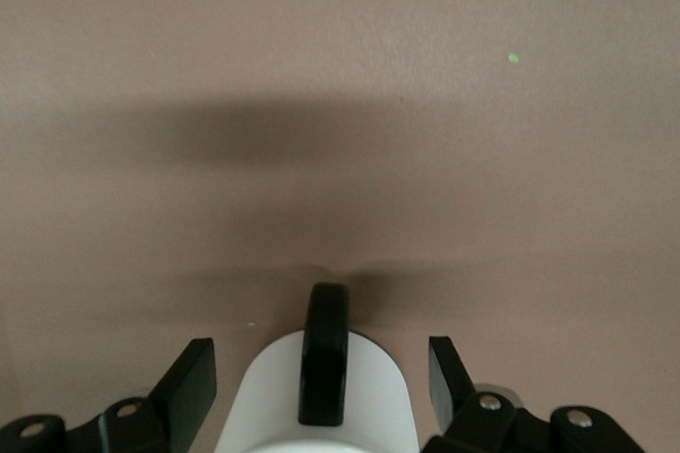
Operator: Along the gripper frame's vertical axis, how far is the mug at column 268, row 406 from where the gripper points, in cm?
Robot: Down: 2.5 centimeters.
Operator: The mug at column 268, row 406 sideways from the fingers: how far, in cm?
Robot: Left: 2.1 centimeters.
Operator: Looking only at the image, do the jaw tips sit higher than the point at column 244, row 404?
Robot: Yes.
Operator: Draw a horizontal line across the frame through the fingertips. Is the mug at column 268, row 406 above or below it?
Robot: Below.
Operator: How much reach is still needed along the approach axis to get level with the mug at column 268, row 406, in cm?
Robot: 0.5 centimeters.
